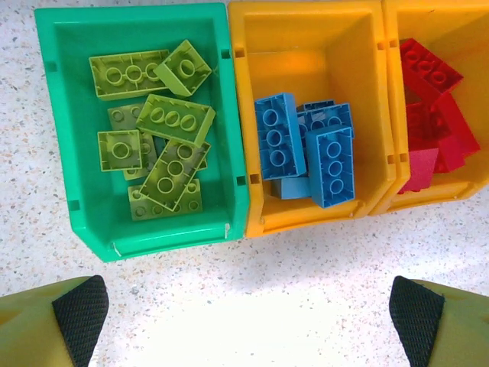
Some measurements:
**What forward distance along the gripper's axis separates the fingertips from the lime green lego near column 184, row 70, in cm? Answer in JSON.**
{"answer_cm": 18.1}

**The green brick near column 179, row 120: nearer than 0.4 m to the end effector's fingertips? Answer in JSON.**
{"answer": true}

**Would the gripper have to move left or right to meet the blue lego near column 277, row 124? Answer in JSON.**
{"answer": "right"}

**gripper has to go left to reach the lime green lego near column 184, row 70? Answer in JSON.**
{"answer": true}

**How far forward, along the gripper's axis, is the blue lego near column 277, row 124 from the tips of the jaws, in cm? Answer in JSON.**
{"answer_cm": 16.2}

